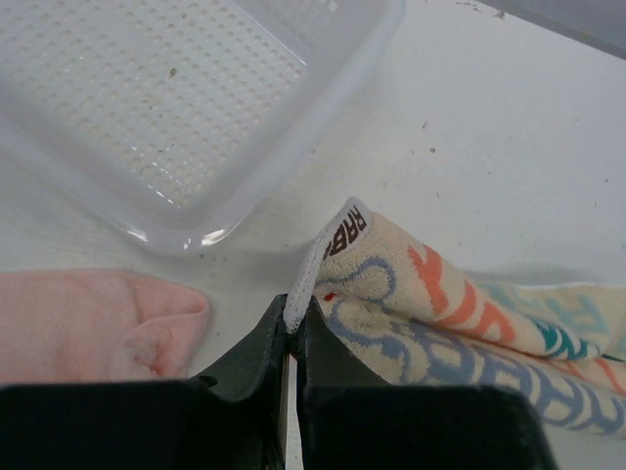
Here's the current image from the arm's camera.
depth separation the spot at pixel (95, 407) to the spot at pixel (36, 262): 9.2 inches
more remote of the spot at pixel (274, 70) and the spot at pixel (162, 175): the spot at pixel (274, 70)
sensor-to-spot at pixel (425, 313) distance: 9.7 inches
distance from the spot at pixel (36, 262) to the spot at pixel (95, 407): 11.6 inches
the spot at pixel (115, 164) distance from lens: 11.5 inches
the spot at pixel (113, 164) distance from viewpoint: 11.5 inches
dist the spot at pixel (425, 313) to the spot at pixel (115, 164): 10.0 inches
